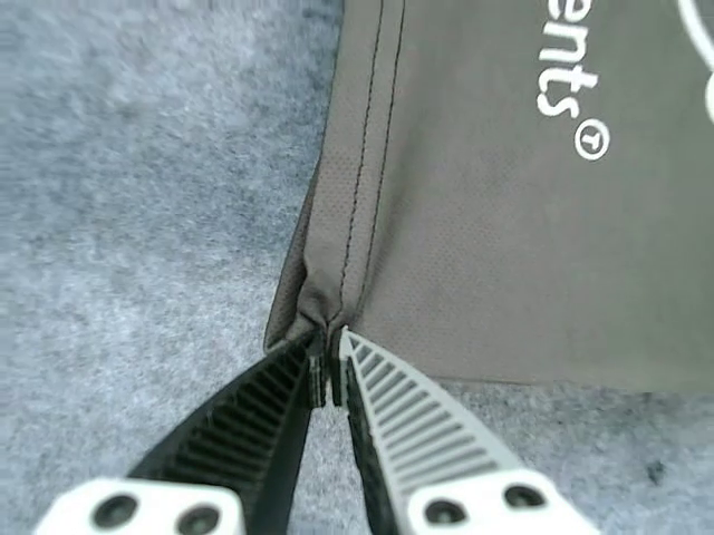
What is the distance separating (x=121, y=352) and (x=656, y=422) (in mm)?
202

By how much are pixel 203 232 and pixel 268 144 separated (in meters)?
0.04

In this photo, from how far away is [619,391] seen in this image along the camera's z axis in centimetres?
19.3

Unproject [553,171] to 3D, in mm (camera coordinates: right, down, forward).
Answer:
(69, -31, 171)

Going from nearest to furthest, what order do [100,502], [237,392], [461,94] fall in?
[100,502] → [237,392] → [461,94]

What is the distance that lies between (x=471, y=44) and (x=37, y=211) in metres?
0.16

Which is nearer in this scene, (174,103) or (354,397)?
(354,397)

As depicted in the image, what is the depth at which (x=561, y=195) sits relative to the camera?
0.17 meters

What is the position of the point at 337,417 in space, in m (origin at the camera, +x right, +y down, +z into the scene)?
(-0.004, 0.057, 0.187)

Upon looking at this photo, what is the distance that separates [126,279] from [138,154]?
0.142 feet

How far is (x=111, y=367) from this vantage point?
0.18 metres

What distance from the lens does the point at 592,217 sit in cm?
17.2

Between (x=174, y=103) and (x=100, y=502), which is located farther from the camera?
(x=174, y=103)

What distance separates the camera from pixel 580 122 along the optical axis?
0.566ft

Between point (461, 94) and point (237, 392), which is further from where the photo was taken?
point (461, 94)

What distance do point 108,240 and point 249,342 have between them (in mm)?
60

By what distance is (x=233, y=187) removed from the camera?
6.93 inches

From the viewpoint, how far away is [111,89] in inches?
6.70

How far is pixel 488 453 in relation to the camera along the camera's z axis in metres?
0.08

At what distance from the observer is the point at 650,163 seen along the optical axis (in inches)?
6.84

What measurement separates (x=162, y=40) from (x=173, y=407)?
5.00 inches

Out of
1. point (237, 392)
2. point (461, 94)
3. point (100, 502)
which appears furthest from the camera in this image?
point (461, 94)

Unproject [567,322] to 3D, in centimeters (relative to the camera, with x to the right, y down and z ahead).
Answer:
(7.3, 2.0, 16.9)
